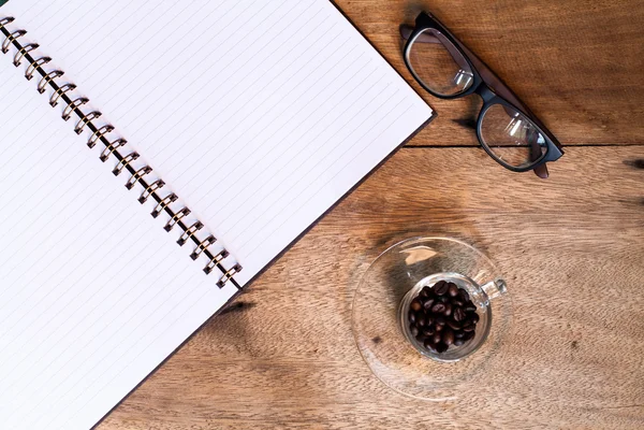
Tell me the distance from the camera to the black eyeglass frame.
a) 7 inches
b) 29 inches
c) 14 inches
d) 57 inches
b)
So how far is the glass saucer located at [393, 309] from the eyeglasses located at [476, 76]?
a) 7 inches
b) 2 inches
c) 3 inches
a)
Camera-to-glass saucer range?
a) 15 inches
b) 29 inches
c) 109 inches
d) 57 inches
b)
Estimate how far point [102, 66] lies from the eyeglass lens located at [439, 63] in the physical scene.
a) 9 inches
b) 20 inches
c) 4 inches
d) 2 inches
a)
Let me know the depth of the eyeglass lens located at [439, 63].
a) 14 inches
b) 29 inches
b)
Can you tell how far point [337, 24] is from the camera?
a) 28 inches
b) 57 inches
a)
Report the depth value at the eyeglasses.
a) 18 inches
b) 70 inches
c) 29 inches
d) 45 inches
c)
